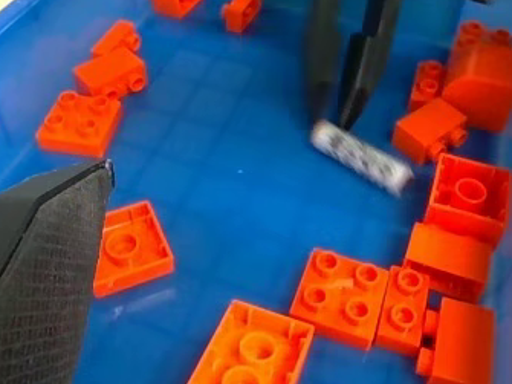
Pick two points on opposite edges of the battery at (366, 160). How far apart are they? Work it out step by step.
True span ~ 4.9 cm
Opposite edges: (312, 131), (406, 183)
Apparent span = sqrt((406 - 312)**2 + (183 - 131)**2) = 107 px
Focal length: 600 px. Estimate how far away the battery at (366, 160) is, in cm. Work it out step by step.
Depth = focal length * true span / apparent span = 600 * 4.9 / 107 = 27.5 cm
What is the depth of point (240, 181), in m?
0.264
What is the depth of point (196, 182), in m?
0.263
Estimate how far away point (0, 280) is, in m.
0.063
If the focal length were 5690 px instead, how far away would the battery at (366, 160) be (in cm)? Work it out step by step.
Depth = focal length * true span / apparent span = 5690 * 4.9 / 107 = 260.6 cm
